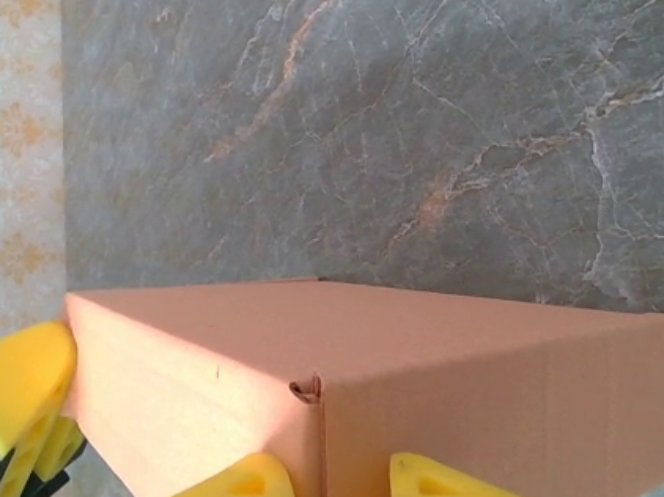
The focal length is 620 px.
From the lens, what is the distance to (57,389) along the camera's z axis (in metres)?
0.192

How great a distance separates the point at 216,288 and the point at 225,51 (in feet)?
0.555

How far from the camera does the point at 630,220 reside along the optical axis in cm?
15.0

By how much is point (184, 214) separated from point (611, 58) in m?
0.282

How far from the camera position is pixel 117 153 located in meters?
0.493

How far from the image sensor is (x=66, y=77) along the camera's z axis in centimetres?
62.1

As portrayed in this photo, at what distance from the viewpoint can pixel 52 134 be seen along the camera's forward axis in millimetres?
704

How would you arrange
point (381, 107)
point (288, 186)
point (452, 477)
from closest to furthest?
point (452, 477) < point (381, 107) < point (288, 186)

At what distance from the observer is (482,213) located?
18.9 cm

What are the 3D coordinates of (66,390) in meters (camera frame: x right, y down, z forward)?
(-0.085, 0.046, 0.200)

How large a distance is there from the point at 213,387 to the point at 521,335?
5.9 centimetres

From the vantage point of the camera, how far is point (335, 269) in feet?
0.834

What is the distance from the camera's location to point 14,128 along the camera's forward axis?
0.682 meters

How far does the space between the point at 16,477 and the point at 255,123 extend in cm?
18.4

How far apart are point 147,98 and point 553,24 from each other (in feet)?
1.083

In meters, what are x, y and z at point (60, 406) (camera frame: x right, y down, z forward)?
(-0.088, 0.051, 0.200)

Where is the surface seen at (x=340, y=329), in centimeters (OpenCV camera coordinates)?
(0.2, 1.7, 12.9)

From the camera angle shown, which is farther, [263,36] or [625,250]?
[263,36]

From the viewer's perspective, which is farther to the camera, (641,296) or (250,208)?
(250,208)

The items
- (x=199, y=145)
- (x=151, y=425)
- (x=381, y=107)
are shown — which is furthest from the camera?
(x=199, y=145)

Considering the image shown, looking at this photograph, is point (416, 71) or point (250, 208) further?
point (250, 208)

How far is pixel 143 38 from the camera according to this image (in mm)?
436

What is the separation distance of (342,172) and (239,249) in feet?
0.319
